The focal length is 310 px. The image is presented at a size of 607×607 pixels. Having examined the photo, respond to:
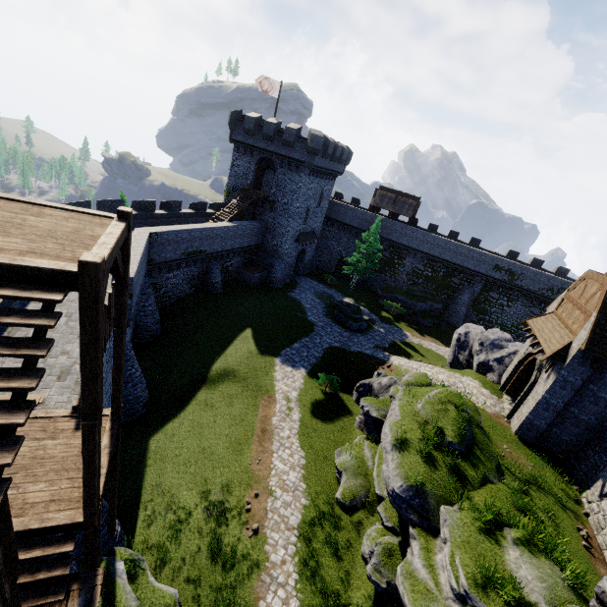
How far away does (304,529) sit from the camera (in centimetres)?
1380

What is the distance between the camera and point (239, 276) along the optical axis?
1438 inches

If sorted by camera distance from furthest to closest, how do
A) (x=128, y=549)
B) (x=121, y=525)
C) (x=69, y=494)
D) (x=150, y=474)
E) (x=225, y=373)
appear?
(x=225, y=373) > (x=150, y=474) > (x=121, y=525) > (x=128, y=549) > (x=69, y=494)

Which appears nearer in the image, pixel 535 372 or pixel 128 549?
pixel 128 549

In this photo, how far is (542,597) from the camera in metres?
8.90

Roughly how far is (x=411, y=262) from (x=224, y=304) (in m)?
27.9

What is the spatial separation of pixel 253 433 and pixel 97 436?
14.0 m

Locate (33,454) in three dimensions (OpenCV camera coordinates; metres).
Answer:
(-6.58, 3.68, 7.60)

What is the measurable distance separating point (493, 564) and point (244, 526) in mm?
9477

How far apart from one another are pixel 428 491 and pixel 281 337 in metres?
17.5

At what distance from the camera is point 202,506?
47.7 feet

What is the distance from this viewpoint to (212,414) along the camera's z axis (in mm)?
19993

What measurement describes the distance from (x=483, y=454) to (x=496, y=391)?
9.02 metres

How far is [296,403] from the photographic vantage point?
20.8 metres

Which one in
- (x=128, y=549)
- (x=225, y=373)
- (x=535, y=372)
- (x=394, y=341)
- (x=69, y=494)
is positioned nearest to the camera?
(x=69, y=494)

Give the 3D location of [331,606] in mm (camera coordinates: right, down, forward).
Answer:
(1041, 11230, 11639)

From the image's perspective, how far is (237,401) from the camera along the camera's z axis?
828 inches

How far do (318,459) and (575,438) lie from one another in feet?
44.0

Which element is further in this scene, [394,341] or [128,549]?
[394,341]

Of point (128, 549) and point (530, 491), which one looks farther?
point (530, 491)

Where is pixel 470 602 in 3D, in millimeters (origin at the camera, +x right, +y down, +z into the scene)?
(4914, 8766, 9242)

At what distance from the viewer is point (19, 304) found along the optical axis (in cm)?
1308

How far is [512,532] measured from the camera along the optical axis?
1066cm
